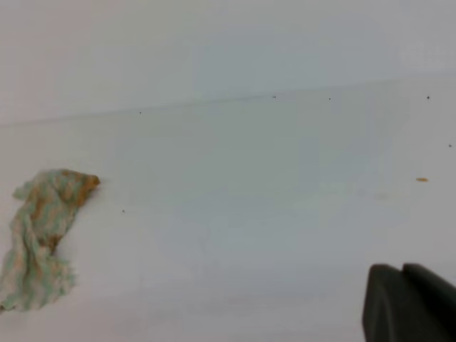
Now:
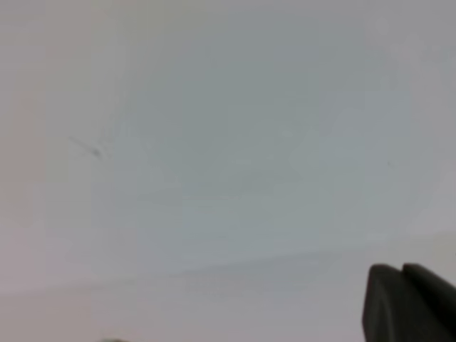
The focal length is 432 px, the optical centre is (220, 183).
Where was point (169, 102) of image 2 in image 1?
out of view
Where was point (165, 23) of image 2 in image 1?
out of view
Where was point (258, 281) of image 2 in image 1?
[226, 116]
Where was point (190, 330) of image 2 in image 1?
[155, 163]
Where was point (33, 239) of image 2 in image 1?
out of view
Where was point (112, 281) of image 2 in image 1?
[70, 116]
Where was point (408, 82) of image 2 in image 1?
out of view
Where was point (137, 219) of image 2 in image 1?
[91, 46]
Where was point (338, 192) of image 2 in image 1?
[318, 19]
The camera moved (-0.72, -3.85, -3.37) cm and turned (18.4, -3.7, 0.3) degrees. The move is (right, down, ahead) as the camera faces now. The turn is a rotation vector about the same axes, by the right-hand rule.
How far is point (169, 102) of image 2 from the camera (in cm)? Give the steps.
In image 1: out of view, so can't triangulate
Depth ~ 56.1 cm
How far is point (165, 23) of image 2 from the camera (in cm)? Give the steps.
In image 1: out of view, so can't triangulate
Depth ~ 52.9 cm
